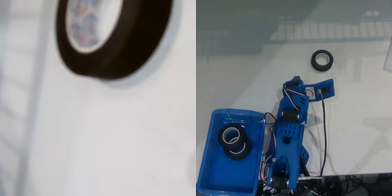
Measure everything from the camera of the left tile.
Operator: Depth-wise, the spot at pixel [131, 125] or the spot at pixel [14, 23]: which comes first? Use a full sentence.
Robot: In this photo, of the spot at pixel [131, 125] and the spot at pixel [14, 23], the one closer to the camera is the spot at pixel [131, 125].
Operator: So how far away from us is the spot at pixel [188, 24] in this picture? Use a full sentence.
Robot: In this image, the depth of the spot at pixel [188, 24] is roughly 11.6 centimeters.
Operator: I need the depth offset of the spot at pixel [55, 187] relative to the spot at pixel [148, 109], please. Use a full sentence.
Robot: Along the depth axis, the spot at pixel [55, 187] lies beyond the spot at pixel [148, 109] by 6.3 centimeters.
Operator: how far between the spot at pixel [131, 125] and the spot at pixel [55, 187]
Use a full sentence.
Robot: Taking depth into account, the spot at pixel [131, 125] and the spot at pixel [55, 187] are 8.1 centimeters apart.
Operator: Compared with the spot at pixel [186, 166], is the spot at pixel [75, 66] farther from the camera? (yes/no)
Robot: yes
Operator: What is the direct line distance between the spot at pixel [148, 109] and the spot at pixel [14, 23]? Use a full sentence.
Robot: The Euclidean distance from the spot at pixel [148, 109] to the spot at pixel [14, 23] measures 15.4 centimeters.
